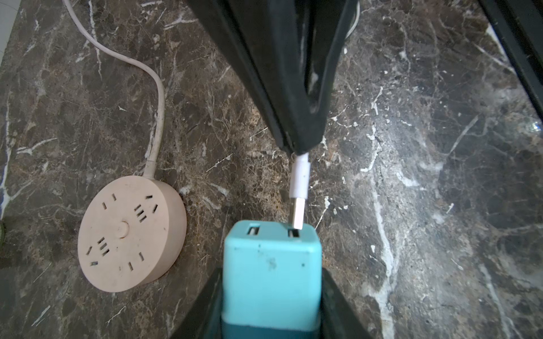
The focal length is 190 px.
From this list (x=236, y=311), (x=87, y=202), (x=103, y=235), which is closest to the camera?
(x=236, y=311)

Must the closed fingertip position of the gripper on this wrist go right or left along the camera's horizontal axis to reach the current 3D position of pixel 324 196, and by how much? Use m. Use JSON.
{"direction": "right", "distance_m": 0.053}

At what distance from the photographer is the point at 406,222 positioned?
0.549ft

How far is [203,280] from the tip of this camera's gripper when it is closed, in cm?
12.2

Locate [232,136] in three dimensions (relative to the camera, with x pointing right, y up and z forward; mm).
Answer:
(-42, 34, 218)

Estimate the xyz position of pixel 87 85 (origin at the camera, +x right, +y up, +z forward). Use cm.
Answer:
(-27.0, 11.6, 28.2)

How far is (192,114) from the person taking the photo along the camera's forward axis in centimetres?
23.5

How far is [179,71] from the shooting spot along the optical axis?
25.6 cm

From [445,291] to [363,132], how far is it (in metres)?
0.140

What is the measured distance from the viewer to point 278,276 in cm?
7.4

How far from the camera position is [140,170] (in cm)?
23.0

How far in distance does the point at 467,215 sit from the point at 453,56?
151 millimetres

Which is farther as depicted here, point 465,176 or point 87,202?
point 87,202

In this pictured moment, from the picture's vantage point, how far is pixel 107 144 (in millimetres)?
248

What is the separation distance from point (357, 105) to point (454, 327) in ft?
0.626

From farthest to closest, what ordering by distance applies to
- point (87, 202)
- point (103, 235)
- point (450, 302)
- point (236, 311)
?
point (87, 202) > point (103, 235) > point (450, 302) > point (236, 311)

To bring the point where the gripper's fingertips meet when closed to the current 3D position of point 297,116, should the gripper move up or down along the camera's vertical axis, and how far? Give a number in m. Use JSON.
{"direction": "up", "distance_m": 0.069}

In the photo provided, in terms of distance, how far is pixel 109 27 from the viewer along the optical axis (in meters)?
0.305

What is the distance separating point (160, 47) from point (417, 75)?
1.071 feet

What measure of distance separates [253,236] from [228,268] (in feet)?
0.050

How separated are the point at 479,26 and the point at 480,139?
0.395 feet

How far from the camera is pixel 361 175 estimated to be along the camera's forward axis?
0.183 m

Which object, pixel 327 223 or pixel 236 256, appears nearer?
pixel 236 256

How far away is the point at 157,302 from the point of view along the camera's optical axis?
18.8cm

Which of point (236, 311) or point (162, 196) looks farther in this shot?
point (162, 196)

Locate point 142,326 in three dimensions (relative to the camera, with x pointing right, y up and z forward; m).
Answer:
(-0.124, -0.145, 0.186)

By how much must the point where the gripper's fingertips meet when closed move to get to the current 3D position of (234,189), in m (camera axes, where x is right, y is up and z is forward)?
(-0.037, 0.030, 0.107)
